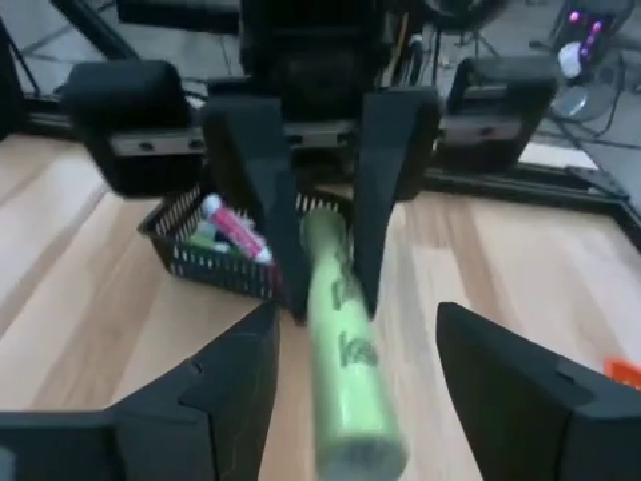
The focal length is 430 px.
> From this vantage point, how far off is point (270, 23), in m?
0.170m
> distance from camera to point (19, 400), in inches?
10.3in
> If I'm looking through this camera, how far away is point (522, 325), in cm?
37.4cm
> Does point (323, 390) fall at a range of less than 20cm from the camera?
yes
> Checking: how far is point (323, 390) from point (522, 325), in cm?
33.4cm
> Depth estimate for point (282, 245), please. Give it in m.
0.140m
